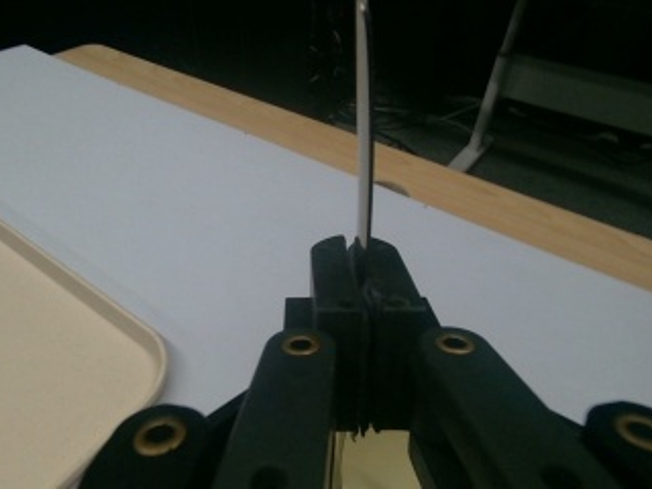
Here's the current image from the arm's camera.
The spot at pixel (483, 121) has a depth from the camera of 63.4 in.
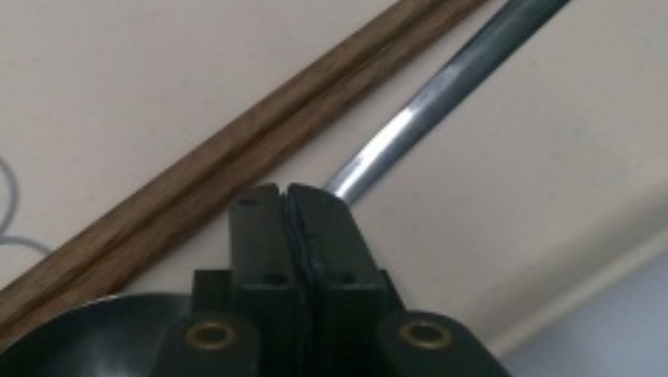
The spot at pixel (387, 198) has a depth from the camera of 4.7 in.
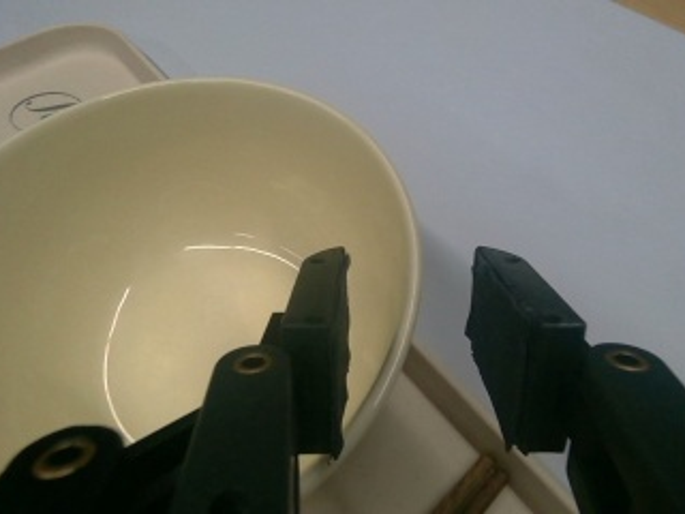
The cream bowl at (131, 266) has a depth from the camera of 6.7 in.
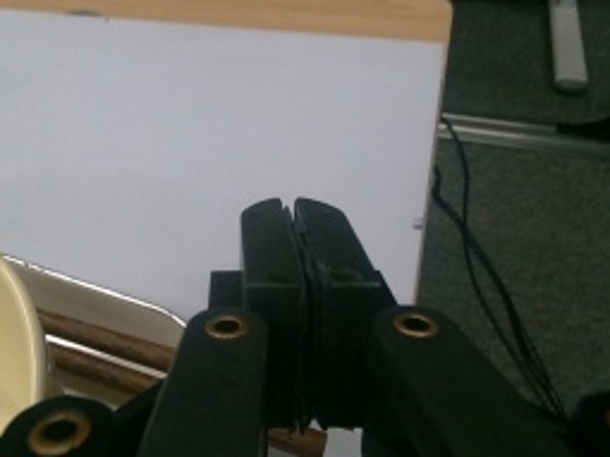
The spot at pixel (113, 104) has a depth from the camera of 10.0 in.
